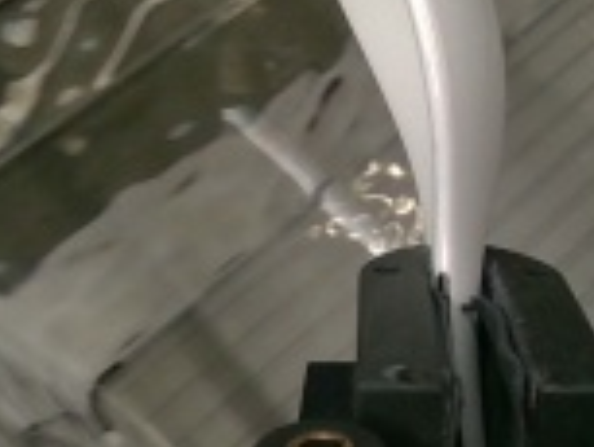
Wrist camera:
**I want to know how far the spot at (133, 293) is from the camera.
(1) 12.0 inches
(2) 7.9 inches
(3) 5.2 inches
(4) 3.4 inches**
(2) 7.9 inches

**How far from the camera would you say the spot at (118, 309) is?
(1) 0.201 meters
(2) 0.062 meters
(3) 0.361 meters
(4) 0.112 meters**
(1) 0.201 meters

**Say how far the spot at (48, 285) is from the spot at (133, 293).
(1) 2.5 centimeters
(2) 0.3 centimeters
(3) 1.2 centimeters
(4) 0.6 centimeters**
(1) 2.5 centimeters

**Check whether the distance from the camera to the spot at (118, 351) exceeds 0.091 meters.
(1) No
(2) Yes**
(2) Yes

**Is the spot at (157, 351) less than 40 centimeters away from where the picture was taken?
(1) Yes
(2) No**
(1) Yes

